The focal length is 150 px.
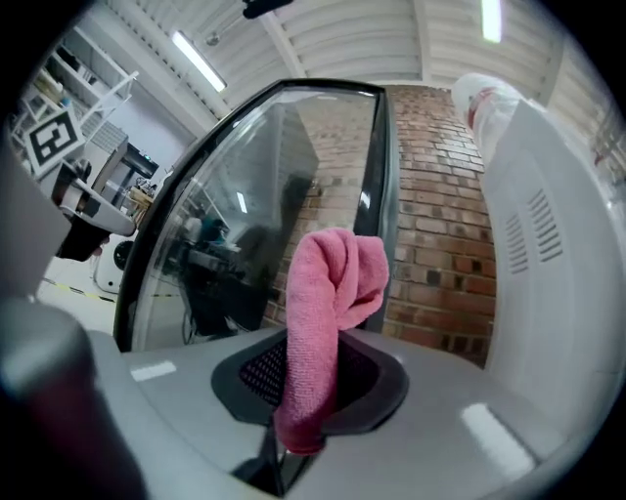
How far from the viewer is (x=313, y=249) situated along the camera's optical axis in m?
0.097

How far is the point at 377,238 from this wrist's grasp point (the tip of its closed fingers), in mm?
84

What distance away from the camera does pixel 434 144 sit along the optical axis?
52.7 centimetres

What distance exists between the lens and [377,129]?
0.211 meters

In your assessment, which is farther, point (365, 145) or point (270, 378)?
point (365, 145)

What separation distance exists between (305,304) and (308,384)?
0.049 meters

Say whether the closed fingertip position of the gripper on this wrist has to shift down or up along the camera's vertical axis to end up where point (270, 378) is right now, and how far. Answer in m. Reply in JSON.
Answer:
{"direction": "down", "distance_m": 0.022}

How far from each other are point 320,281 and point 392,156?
200mm

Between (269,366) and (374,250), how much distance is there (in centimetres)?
10.2

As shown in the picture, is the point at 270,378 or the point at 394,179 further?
the point at 394,179

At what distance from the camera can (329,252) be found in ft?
0.318

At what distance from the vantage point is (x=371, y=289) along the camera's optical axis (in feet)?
0.343

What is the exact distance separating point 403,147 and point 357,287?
82.6cm

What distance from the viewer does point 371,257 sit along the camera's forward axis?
0.104 m

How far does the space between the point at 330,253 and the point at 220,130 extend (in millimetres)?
371

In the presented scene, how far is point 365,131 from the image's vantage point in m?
0.714

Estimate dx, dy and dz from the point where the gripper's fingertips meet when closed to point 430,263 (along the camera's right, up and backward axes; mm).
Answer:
(371, 14, -289)

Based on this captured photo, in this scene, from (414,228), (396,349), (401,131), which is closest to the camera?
(396,349)

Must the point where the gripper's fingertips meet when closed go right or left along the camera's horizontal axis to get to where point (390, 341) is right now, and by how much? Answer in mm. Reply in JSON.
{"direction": "right", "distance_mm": 49}

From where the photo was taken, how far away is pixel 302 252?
0.098 m

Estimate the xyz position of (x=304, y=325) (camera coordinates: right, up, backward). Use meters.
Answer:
(-0.006, -0.042, -0.078)

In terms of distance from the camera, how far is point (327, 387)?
0.234ft

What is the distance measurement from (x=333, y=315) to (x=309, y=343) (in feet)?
0.070

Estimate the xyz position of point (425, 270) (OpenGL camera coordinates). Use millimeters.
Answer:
(344, -60, -395)

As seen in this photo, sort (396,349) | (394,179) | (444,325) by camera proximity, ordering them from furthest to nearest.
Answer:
(444,325) > (394,179) > (396,349)

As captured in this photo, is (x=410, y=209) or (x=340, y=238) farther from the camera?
(x=410, y=209)

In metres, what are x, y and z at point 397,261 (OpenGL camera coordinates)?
(0.263, -0.034, -0.436)
